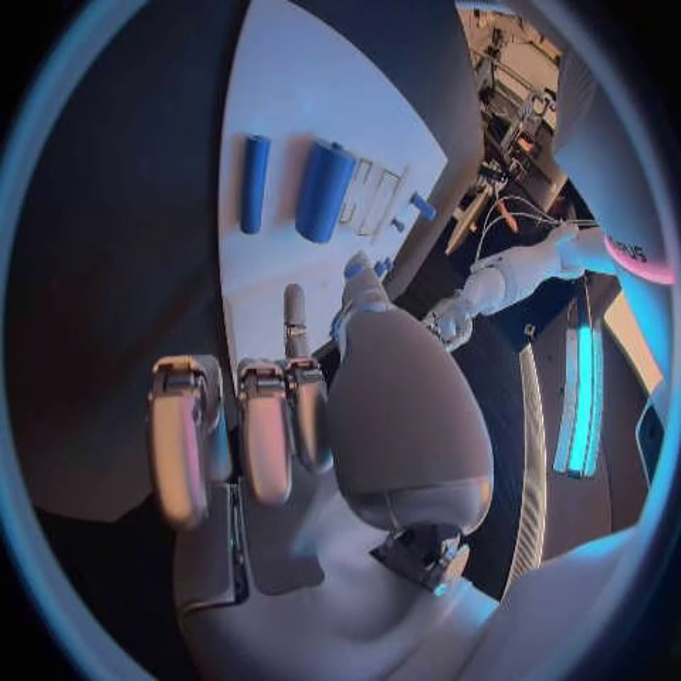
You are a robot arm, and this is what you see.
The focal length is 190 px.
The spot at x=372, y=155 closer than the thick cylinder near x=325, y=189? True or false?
false
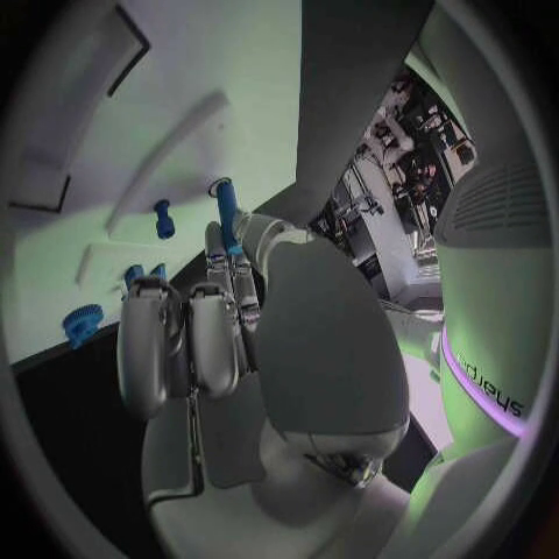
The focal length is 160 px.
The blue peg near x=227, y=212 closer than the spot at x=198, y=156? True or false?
false
